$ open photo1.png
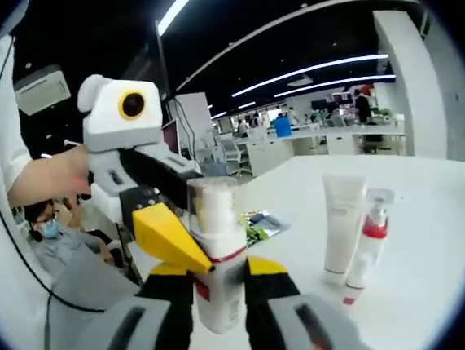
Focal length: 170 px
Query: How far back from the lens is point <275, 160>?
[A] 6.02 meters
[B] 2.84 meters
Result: [B]
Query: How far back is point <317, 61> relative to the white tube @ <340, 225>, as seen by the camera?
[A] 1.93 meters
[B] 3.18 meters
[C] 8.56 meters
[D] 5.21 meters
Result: [B]
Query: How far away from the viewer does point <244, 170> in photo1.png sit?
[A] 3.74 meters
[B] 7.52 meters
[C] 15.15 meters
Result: [A]
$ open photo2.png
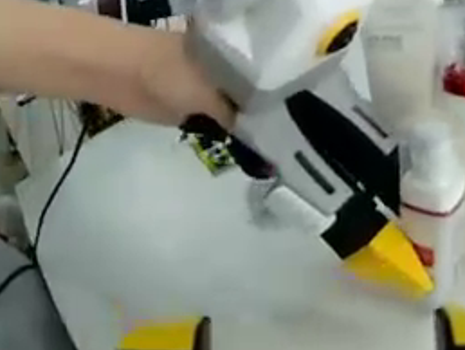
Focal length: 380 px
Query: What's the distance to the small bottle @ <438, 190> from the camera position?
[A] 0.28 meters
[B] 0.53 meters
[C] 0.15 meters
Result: [C]
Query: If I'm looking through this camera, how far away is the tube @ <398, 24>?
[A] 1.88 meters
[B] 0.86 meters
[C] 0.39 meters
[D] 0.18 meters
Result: [D]
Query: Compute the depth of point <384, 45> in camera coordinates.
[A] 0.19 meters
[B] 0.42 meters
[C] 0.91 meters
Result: [A]
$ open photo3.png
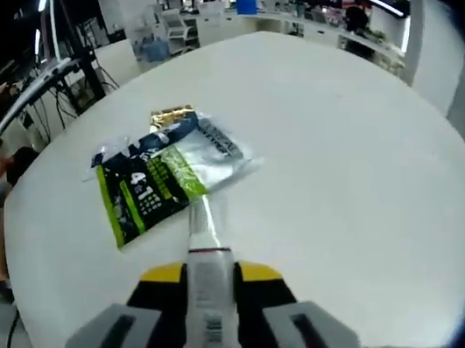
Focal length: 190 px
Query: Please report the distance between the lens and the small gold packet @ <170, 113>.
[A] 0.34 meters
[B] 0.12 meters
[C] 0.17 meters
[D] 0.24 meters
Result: [D]
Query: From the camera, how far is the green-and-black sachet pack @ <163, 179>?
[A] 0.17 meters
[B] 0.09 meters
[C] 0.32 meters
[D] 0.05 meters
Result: [A]
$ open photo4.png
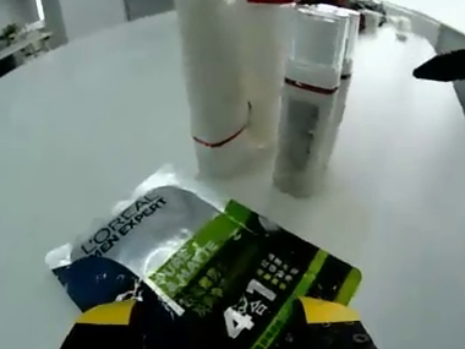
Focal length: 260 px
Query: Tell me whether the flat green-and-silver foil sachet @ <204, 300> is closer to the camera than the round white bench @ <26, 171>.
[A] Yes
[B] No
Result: [A]
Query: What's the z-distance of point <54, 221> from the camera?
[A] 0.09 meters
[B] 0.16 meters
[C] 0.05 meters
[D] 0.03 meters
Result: [B]
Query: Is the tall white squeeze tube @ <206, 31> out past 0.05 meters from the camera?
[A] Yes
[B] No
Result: [A]
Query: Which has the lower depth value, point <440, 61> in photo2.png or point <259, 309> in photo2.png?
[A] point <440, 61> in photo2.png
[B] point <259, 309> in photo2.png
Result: [A]
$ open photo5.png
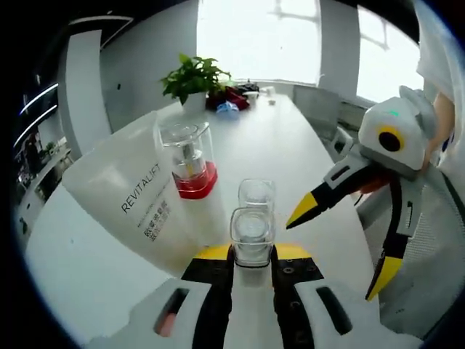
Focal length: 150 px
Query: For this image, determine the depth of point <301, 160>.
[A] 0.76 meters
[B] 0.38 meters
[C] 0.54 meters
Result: [B]
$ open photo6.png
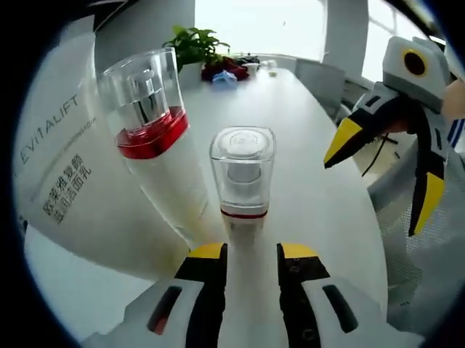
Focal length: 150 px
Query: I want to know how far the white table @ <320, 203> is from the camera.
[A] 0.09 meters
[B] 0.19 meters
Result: [B]
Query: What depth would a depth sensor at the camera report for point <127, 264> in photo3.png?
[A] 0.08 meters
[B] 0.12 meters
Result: [B]
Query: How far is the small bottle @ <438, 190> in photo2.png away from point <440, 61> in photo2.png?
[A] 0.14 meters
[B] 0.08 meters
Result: [B]
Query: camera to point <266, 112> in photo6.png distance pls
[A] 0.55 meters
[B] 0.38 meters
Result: [B]
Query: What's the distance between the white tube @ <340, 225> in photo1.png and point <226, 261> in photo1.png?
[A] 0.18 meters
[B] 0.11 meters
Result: [A]
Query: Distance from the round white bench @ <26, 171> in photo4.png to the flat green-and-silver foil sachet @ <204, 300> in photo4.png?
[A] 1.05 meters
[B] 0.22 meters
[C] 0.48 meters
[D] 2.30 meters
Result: [B]
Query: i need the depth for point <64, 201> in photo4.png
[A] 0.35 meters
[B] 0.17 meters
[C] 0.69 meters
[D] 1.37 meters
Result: [B]
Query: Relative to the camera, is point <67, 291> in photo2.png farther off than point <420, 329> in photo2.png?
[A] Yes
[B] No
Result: [A]
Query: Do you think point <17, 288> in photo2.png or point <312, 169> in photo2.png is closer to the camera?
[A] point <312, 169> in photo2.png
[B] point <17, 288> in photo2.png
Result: [A]
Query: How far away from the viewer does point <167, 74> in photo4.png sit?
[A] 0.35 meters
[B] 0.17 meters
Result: [A]
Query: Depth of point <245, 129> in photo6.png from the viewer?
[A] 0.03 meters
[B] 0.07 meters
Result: [B]
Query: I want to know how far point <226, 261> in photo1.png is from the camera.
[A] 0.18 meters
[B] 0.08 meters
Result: [B]
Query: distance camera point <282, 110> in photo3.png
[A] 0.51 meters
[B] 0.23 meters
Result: [B]
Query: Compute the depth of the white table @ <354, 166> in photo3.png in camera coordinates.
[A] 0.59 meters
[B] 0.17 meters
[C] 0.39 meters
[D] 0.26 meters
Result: [B]
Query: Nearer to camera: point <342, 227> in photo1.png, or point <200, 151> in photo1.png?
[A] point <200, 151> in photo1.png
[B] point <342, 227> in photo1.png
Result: [B]
